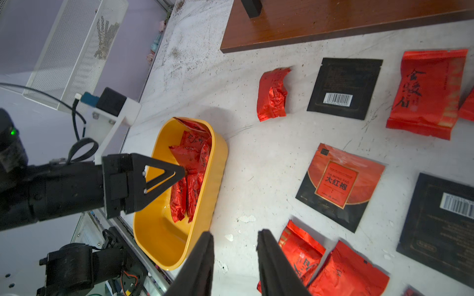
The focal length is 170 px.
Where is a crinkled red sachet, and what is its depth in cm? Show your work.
Location: (272, 90)
Opposite edges: (270, 118), (275, 69)
Size in pixels = sqrt((275 - 270)^2 + (118 - 69)^2) = 49 px
Real size ≈ 8.3 cm
Depth = focal length * real size / size in pixels = 170 * 8.3 / 49 = 28.8 cm
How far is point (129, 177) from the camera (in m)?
0.20
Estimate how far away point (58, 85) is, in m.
0.46
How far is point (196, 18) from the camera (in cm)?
51.3
